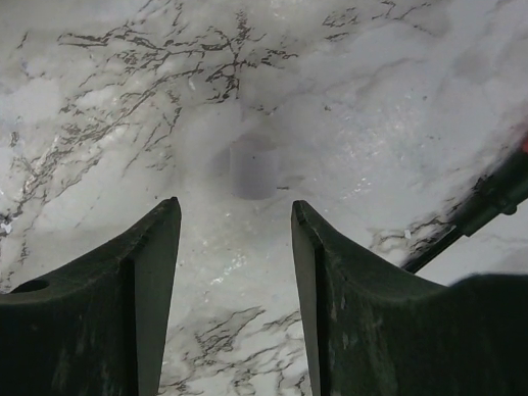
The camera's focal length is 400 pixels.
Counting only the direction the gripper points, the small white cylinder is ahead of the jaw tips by 35 millimeters.
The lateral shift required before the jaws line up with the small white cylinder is 7 millimeters right.
